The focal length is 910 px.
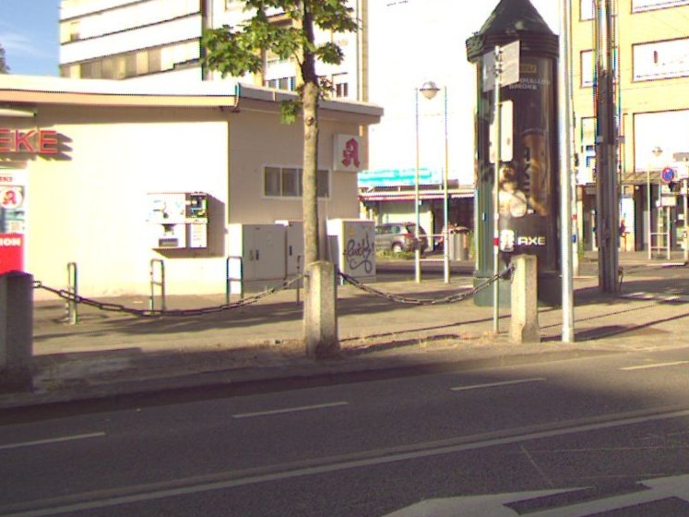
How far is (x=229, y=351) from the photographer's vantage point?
10330 millimetres

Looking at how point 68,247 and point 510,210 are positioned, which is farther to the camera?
point 68,247

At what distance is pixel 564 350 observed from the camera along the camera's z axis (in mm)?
10388

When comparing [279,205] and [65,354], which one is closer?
[65,354]

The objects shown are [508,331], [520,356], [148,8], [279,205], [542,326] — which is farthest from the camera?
[148,8]

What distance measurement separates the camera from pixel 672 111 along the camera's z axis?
3943cm

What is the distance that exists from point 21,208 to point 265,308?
20.1 feet

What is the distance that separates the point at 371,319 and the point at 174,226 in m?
6.54

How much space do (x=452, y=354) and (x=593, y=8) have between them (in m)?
9.68

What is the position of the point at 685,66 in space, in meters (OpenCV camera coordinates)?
(15.39, -8.25, 38.83)

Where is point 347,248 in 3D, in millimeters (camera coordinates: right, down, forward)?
(122, -224, 20509)

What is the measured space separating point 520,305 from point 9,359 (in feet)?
17.8

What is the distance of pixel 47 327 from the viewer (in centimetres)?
1339

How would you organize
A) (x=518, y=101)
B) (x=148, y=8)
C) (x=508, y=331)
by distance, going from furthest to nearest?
(x=148, y=8)
(x=518, y=101)
(x=508, y=331)

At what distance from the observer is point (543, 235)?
14.8 metres

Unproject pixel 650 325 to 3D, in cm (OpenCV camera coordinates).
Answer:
(420, 90, 1209)

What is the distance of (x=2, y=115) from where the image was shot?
18.0 metres

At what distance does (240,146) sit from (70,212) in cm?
338

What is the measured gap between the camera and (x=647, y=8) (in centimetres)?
3986

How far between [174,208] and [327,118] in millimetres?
4266

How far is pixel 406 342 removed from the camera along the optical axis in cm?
1068

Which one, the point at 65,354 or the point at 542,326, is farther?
the point at 542,326

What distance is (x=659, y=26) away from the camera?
39.4 metres
